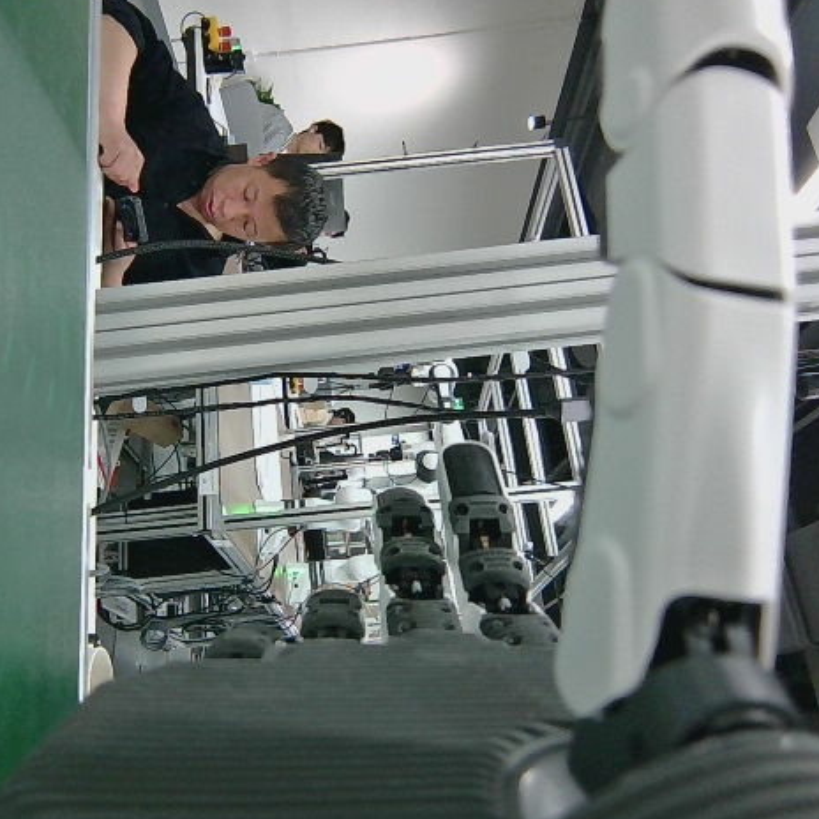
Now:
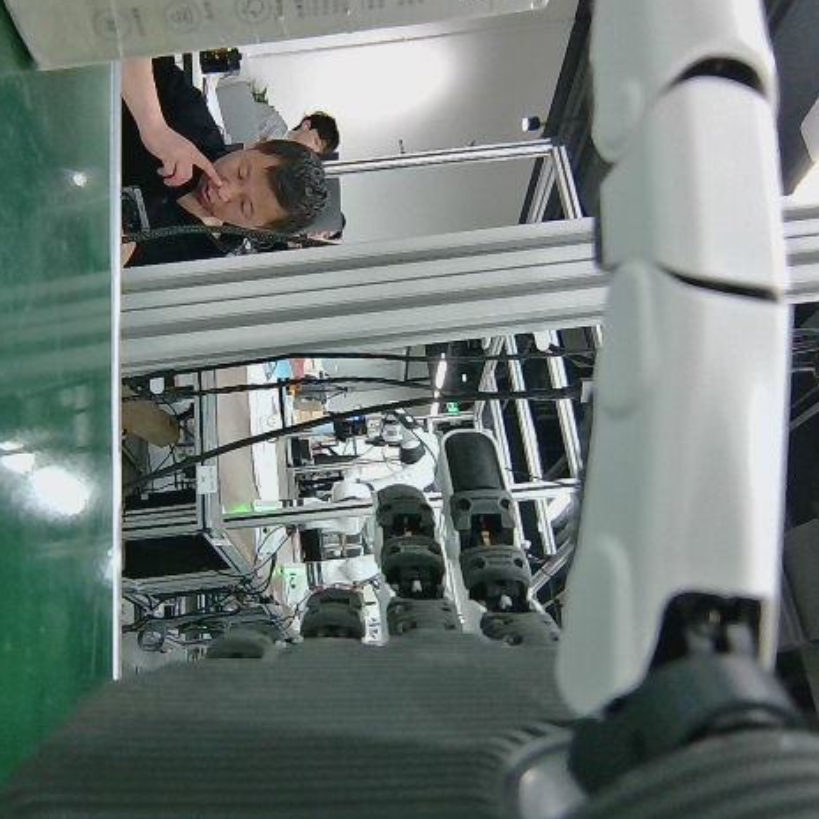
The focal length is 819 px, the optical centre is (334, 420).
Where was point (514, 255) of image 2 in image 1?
[513, 273]
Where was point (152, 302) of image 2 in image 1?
[138, 322]
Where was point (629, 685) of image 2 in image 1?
on the gripper
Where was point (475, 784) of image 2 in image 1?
on the gripper
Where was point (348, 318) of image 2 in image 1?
[337, 338]
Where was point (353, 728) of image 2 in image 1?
on the gripper
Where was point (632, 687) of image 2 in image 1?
on the gripper
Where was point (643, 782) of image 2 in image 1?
on the gripper
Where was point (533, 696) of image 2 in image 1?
on the gripper
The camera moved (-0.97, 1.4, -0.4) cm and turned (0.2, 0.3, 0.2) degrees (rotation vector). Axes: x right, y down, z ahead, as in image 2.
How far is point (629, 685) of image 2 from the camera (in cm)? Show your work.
Match in image 1: it moves with the camera, so can't triangulate
Depth by eye ≈ 6.5 cm
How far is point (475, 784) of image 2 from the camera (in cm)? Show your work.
Match in image 1: it moves with the camera, so can't triangulate
Depth by eye ≈ 7.8 cm
